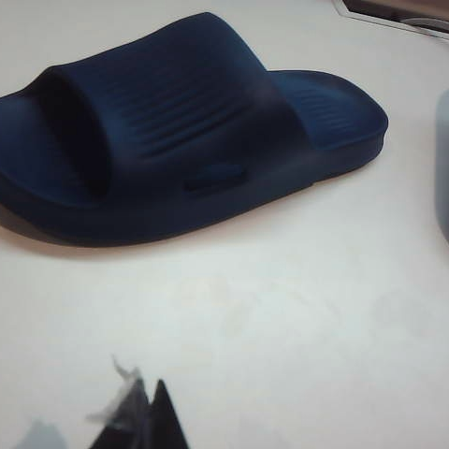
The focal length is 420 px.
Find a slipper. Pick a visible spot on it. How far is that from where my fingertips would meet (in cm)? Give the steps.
Where the fingertips would meet: at (147, 395), depth ~ 9.5 cm
Slipper: at (161, 136), depth ~ 20.0 cm
Forward = object depth - fingertip depth = 20.0 - 9.5 = 10.5 cm
Right of the fingertips ~ -0.4 cm
Down from the fingertips ~ -8.0 cm
Straight-line distance = sqrt(forward**2 + right**2 + down**2) = sqrt(10.5**2 + (-0.4)**2 + (-8.0)**2) = 13.2 cm
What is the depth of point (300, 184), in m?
0.26
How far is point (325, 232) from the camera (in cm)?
25.5
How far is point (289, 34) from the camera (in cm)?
42.9
